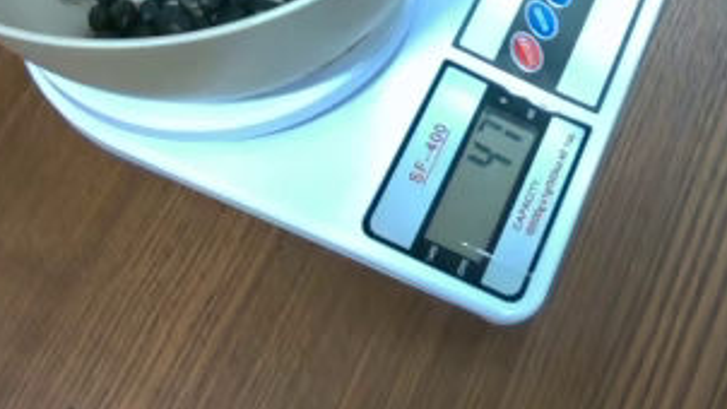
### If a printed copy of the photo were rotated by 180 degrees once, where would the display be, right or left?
left

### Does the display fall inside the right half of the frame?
yes

